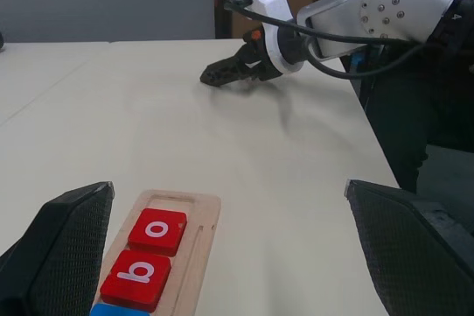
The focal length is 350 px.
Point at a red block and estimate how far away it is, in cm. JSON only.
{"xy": [134, 284], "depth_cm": 18.1}
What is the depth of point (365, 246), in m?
0.09
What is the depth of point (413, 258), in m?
0.07
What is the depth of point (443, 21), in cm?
27.3
